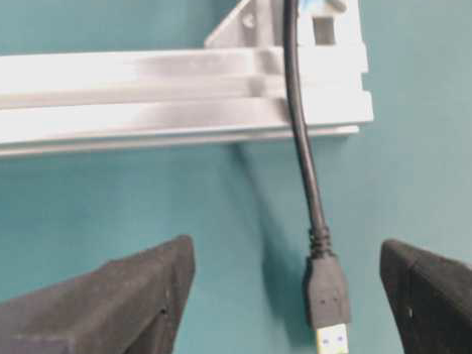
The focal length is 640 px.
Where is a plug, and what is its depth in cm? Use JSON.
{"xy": [326, 283], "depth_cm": 24.6}
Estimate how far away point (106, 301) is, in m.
0.109
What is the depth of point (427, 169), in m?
0.281
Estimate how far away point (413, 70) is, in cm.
28.3
